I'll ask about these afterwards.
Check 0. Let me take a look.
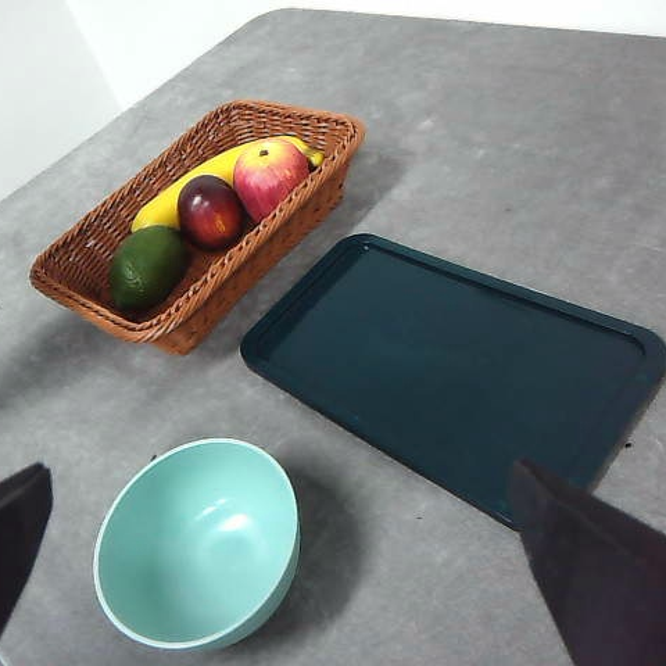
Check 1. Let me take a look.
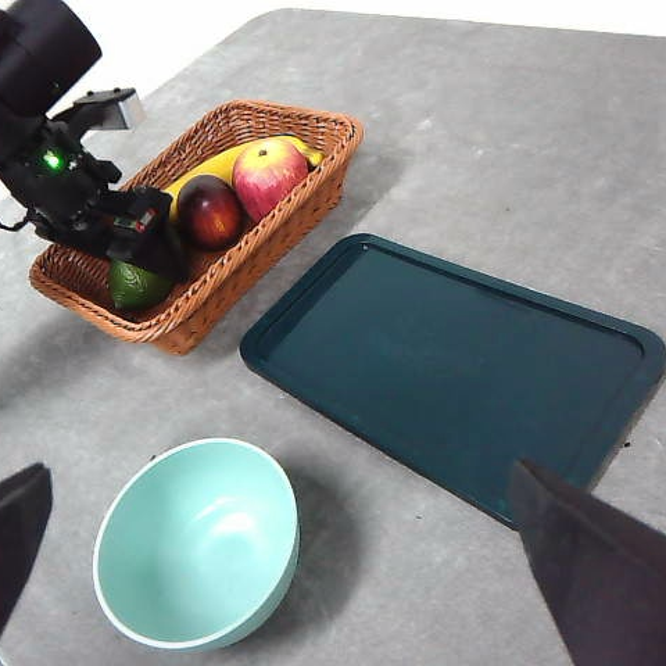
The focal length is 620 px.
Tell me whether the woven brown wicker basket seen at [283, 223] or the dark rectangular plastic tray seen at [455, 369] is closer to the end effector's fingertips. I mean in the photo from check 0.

the dark rectangular plastic tray

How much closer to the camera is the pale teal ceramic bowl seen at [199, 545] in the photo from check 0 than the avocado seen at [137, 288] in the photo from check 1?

5.3in

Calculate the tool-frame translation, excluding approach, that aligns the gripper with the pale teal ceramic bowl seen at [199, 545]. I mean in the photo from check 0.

2.0in left and 7.8in down

